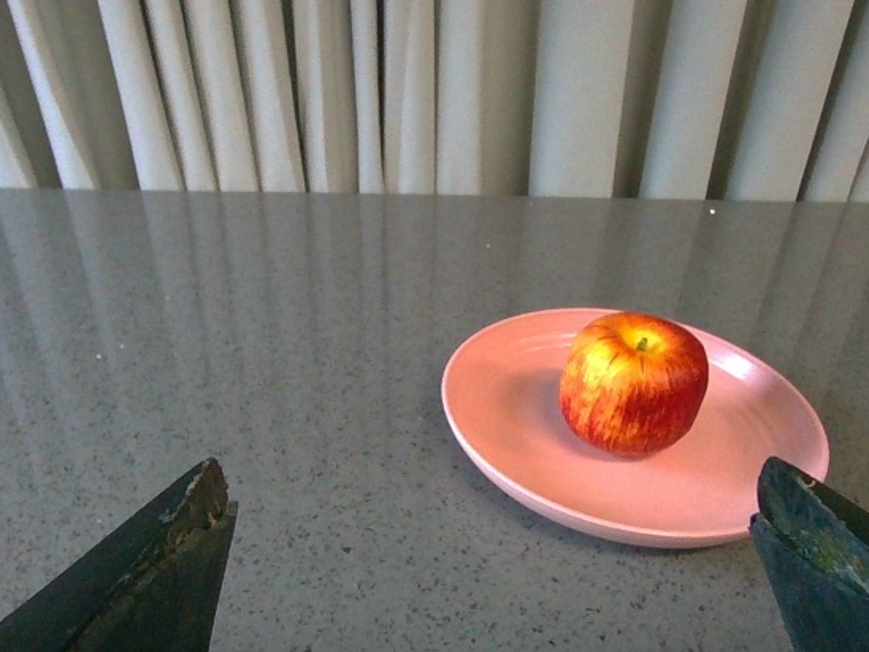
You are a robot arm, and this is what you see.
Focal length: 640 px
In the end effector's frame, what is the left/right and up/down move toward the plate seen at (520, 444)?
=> right 0.043 metres; down 0.151 metres
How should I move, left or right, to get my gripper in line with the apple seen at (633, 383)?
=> right
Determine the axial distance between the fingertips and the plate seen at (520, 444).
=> about 0.186 metres
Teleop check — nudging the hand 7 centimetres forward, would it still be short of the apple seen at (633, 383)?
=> yes
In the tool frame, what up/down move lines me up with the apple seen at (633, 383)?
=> down 0.096 metres
